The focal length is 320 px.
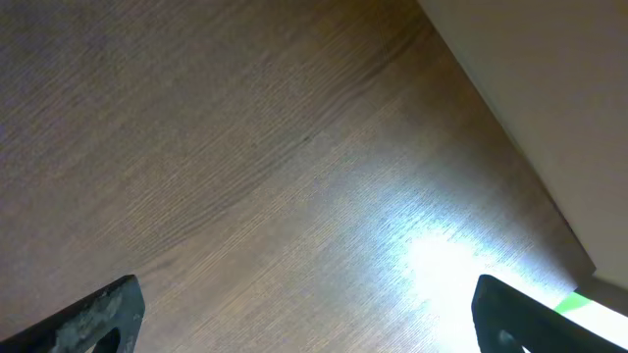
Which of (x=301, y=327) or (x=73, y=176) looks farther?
(x=301, y=327)

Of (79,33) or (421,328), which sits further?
(421,328)

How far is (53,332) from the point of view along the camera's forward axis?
0.062 metres

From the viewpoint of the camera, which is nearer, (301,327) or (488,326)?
(488,326)

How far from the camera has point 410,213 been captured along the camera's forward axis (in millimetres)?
367

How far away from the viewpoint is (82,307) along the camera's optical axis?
2.80 inches

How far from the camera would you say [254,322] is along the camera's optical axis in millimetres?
353

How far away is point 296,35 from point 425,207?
236mm

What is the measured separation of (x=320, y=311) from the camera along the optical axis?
0.364 m

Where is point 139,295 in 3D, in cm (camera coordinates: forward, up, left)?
(9.4, -3.6, 5.1)

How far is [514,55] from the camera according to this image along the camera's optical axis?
0.286 meters

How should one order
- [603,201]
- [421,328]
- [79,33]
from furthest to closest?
[421,328] → [603,201] → [79,33]

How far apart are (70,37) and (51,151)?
0.352 ft

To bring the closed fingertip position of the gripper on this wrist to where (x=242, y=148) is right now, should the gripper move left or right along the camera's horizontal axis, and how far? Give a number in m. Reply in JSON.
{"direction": "left", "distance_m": 0.070}

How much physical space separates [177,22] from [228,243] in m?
0.226

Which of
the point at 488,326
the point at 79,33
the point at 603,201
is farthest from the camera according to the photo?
the point at 603,201

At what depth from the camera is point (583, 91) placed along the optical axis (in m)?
0.255

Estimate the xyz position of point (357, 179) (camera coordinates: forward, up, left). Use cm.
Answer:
(35.1, -0.5, -5.1)

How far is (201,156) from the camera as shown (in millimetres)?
322

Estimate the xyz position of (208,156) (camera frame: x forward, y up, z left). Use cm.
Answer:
(32.3, 1.9, 10.4)

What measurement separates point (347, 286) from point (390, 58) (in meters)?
0.259

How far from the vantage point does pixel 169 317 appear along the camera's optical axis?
0.337 m

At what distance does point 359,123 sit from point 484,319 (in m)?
0.273

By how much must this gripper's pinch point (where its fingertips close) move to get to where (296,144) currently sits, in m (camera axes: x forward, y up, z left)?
(0.241, 0.067, 0.015)

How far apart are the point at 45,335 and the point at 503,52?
0.358 m

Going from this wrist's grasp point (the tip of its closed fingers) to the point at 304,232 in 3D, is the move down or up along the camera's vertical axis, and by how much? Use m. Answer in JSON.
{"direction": "down", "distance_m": 0.028}

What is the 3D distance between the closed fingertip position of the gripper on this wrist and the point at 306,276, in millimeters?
273
